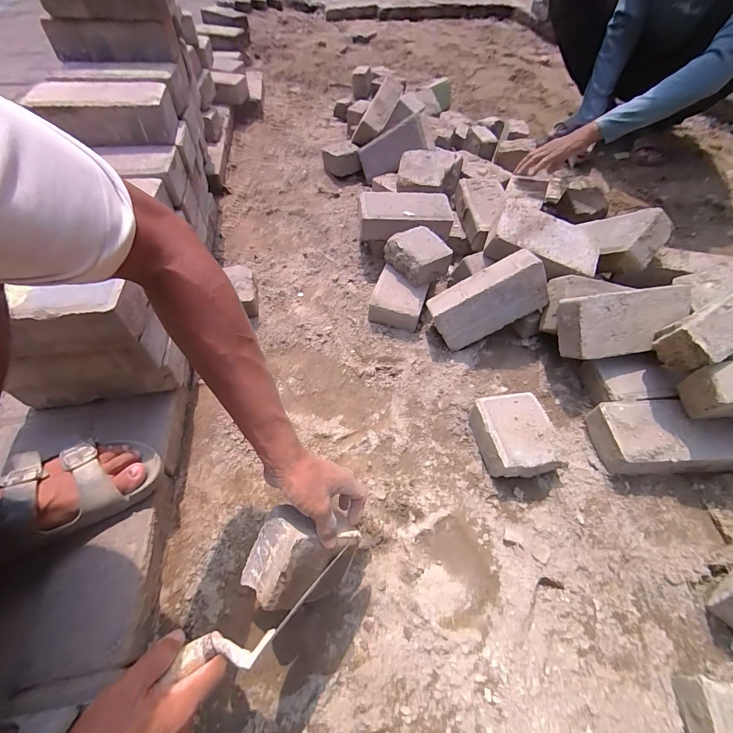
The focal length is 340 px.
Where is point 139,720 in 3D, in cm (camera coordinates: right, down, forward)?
(-17.0, 26.4, 25.6)

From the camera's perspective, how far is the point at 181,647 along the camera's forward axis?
312mm

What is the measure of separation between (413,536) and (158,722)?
1.048 feet

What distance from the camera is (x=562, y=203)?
35.54 inches

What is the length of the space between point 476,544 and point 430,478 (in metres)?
0.11

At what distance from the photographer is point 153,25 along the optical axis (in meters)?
0.64

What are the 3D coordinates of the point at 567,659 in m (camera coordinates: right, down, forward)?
(0.243, 0.354, 0.415)

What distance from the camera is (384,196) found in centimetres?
76.9

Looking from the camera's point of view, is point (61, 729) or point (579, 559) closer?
point (61, 729)

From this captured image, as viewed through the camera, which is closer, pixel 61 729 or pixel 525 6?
pixel 61 729

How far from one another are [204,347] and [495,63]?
199.8cm

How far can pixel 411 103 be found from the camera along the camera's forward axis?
36.71 inches

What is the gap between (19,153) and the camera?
0.609 ft

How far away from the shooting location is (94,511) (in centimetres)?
40.4

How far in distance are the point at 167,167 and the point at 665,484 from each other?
963 millimetres

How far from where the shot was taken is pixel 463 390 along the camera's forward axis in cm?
64.7

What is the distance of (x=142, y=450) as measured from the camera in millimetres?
467

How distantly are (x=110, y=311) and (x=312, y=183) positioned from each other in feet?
2.74

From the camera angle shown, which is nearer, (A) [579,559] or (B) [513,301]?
(A) [579,559]

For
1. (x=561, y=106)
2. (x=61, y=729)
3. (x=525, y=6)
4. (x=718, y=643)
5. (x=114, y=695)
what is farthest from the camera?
(x=525, y=6)

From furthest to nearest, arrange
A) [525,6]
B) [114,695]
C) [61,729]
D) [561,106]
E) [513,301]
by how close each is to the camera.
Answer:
1. [525,6]
2. [561,106]
3. [513,301]
4. [61,729]
5. [114,695]

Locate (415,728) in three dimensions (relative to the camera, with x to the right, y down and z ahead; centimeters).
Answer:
(5.3, 39.7, 37.6)

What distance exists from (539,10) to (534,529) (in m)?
2.13
